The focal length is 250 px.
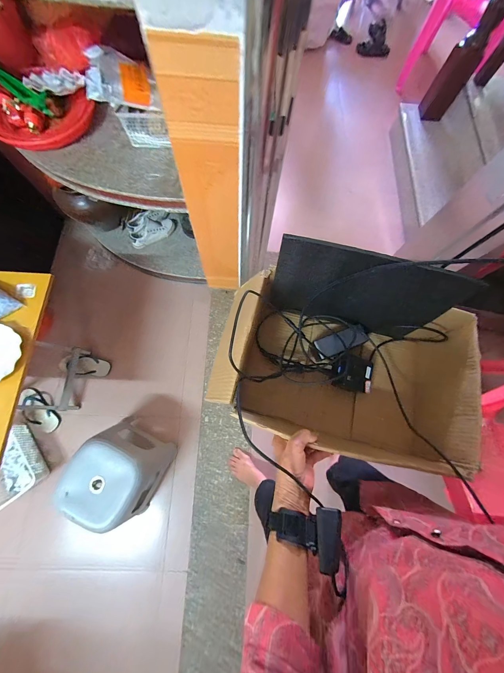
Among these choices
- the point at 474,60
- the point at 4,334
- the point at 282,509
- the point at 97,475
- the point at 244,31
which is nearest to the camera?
the point at 282,509

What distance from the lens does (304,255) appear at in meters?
0.450

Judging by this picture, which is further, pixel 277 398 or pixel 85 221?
pixel 85 221

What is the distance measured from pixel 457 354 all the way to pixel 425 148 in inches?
58.08

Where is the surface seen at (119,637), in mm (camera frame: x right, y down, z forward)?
(-604, 1376, 1143)

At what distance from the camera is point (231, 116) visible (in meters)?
0.548

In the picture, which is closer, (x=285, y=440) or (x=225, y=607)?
(x=285, y=440)

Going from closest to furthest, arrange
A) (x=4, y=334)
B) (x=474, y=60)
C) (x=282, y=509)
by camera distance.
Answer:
(x=282, y=509), (x=4, y=334), (x=474, y=60)

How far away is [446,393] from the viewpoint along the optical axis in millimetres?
567

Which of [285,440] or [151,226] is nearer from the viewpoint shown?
[285,440]

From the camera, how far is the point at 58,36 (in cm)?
77.2

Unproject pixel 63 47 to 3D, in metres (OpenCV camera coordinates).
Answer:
(-0.612, -0.940, 0.796)

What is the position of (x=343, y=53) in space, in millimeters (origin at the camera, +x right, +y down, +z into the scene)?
(653, -2025, 1762)

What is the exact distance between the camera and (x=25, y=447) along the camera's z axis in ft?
3.591

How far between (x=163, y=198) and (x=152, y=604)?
189.2 centimetres

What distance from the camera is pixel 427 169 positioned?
4.537 ft

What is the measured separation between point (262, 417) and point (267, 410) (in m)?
0.019

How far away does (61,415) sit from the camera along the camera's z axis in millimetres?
1151

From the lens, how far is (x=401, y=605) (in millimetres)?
182

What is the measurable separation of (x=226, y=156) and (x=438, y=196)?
1349 millimetres

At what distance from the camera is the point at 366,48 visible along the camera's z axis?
1.855 meters

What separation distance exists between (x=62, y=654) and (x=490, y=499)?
66.89 inches

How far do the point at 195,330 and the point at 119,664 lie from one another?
5.349 feet
